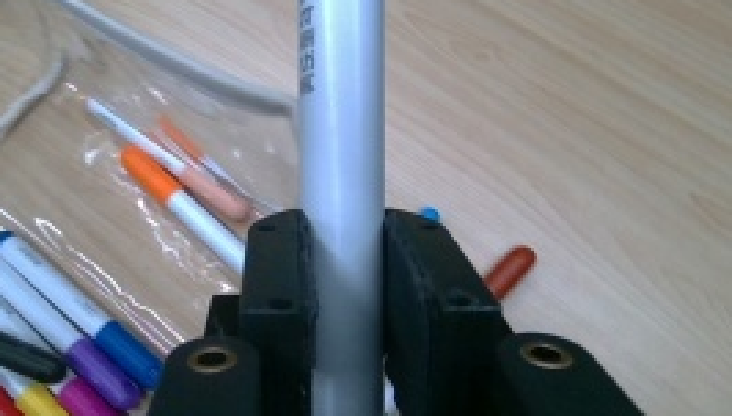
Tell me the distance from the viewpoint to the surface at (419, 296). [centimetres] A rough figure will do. The depth is 8 cm.
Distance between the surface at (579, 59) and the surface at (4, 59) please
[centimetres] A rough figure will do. roughly 39 cm
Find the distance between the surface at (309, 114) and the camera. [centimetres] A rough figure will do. Maybe 11 cm.
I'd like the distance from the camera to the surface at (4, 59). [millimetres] It's about 382 mm away.
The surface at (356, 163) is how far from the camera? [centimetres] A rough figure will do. 11 cm from the camera.
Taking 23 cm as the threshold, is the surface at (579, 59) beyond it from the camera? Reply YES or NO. YES.
